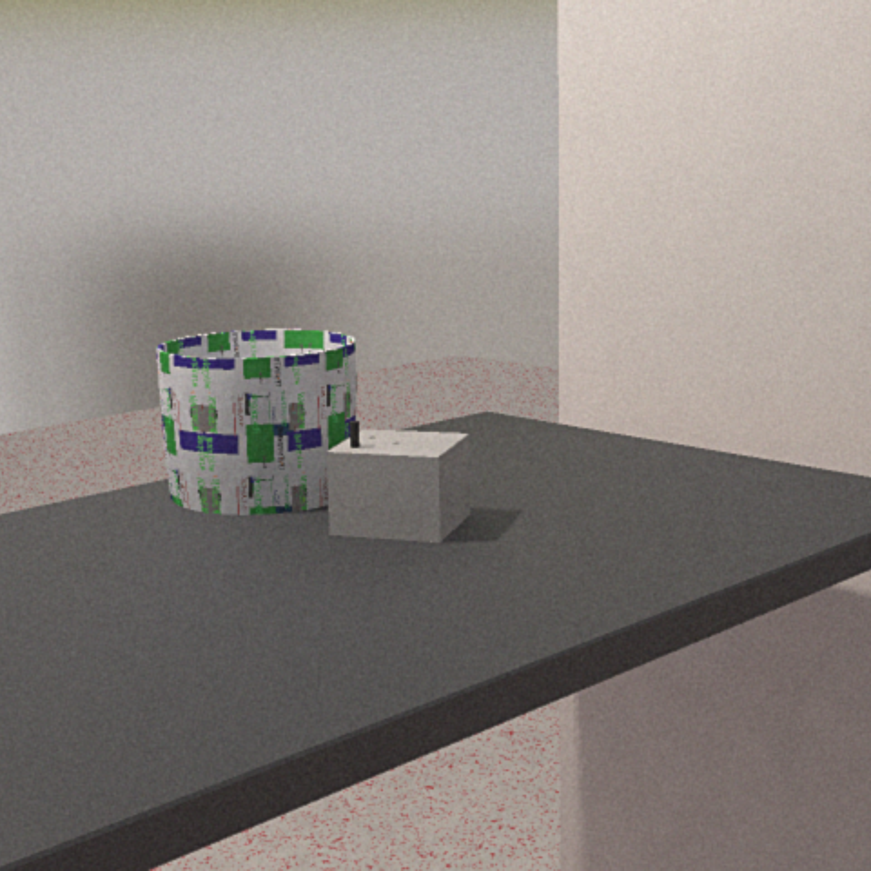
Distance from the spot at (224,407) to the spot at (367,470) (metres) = 0.143
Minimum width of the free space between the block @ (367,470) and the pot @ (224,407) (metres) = 0.029
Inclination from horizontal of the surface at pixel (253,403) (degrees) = 89
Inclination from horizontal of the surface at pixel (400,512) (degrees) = 90
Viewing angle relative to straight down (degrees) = 78
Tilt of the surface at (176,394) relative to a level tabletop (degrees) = 89
